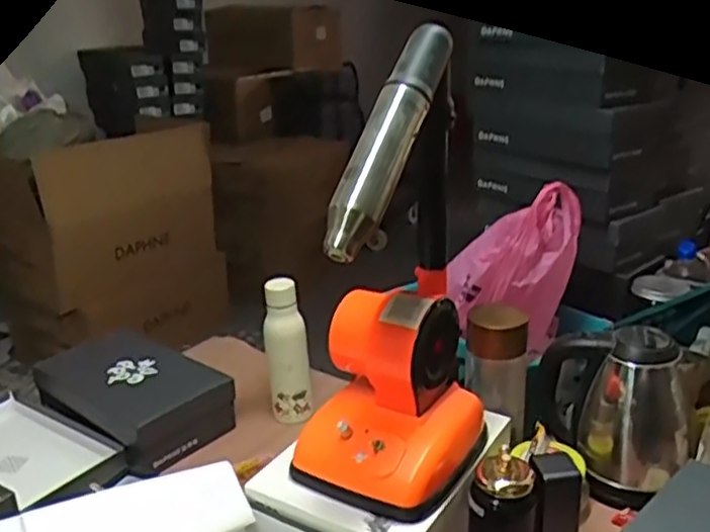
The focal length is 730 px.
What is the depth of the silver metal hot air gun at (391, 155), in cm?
73.9
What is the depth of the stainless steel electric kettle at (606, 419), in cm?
101.1
